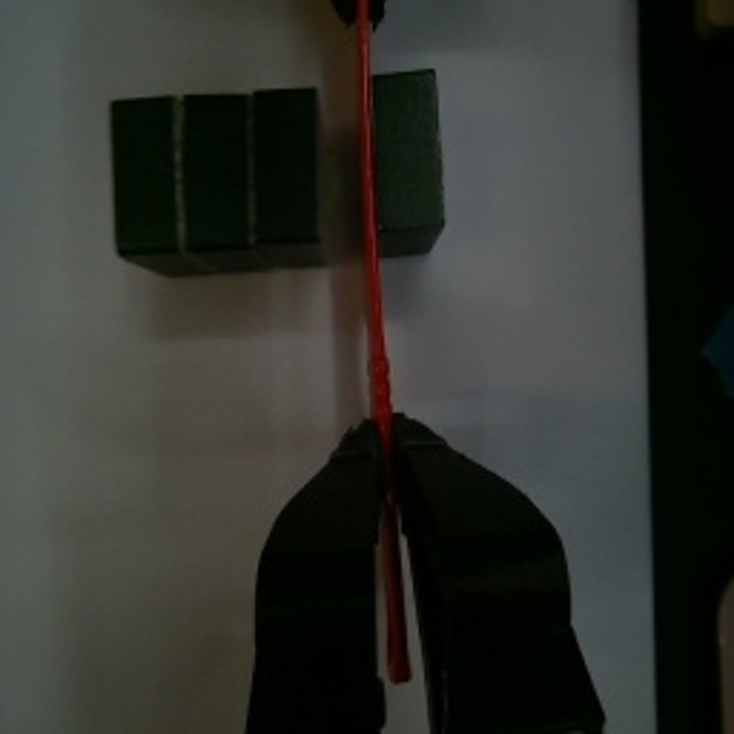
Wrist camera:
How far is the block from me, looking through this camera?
~108 millimeters.
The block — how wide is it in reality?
~15 millimeters.
